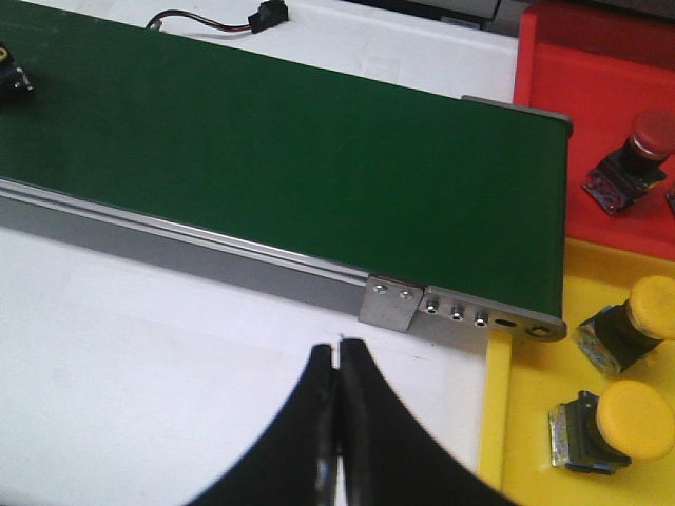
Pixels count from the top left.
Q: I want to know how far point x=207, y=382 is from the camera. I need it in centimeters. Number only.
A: 32.8
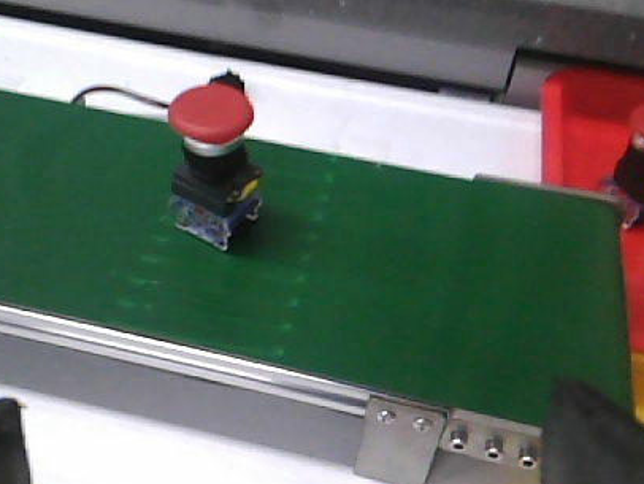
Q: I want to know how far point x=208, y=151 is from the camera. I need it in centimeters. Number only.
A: 34.3
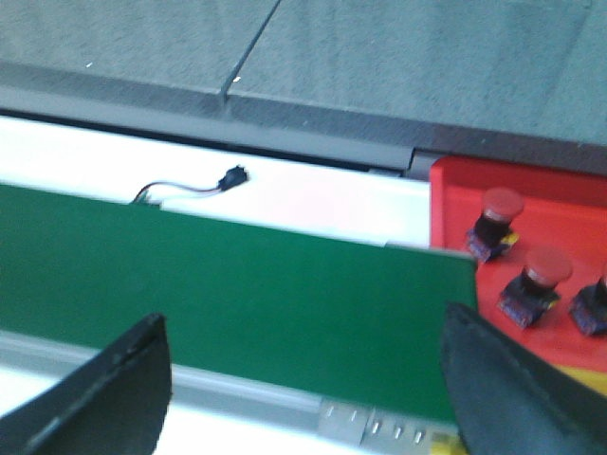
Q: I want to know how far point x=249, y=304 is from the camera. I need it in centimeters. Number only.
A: 36.7
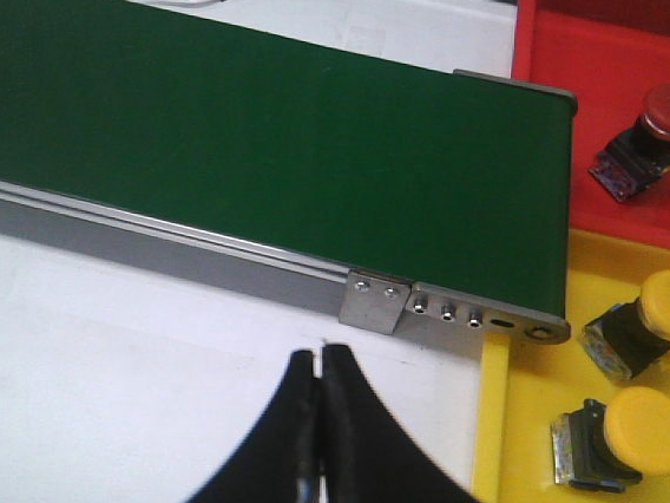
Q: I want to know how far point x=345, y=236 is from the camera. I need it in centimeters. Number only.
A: 30.3
